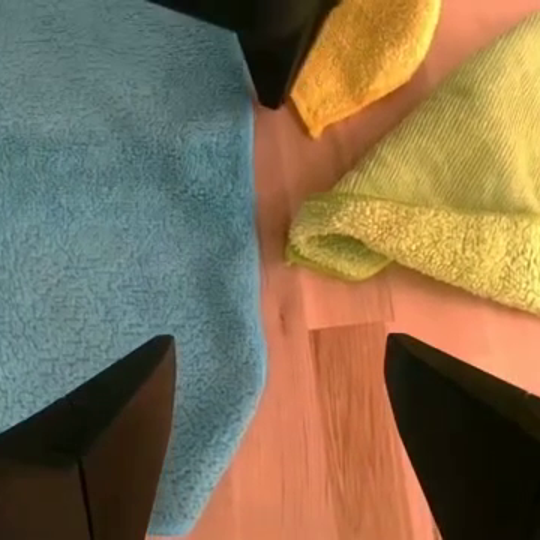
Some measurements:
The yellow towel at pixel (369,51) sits 8.4 inches from the gripper's fingertips.
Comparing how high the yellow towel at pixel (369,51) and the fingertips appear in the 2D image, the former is higher.
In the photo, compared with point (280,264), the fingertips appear lower.
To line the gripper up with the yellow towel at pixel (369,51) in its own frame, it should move 2.3 inches to the right and 3.0 inches up.
